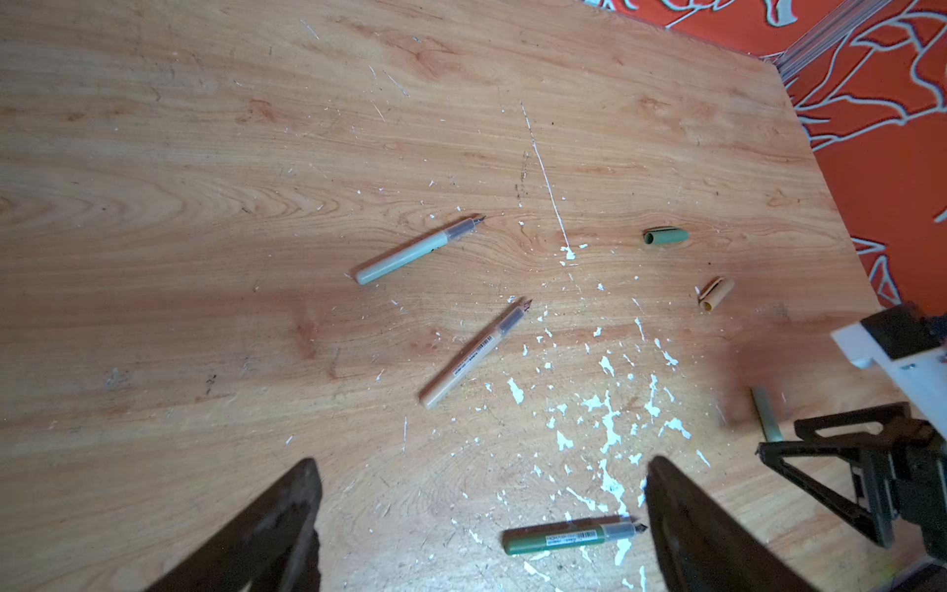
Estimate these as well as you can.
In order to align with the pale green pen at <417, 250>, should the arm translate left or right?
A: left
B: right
A
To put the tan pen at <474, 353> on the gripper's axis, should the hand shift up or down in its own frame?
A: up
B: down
B
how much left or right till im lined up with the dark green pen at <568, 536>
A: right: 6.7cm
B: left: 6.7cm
A
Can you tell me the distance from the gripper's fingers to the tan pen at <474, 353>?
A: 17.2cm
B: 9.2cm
A
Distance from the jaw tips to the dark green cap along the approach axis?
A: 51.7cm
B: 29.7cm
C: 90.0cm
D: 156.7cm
B
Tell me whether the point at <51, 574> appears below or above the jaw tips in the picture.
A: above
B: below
B
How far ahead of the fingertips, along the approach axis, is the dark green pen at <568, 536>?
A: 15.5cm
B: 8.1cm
B
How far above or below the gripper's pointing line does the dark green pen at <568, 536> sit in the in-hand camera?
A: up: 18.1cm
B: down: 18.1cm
B
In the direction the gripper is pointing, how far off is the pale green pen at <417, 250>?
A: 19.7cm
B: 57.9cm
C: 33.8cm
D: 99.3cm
A
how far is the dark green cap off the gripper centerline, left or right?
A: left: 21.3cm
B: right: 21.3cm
B
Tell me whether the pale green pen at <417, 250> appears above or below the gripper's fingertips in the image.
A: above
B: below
A
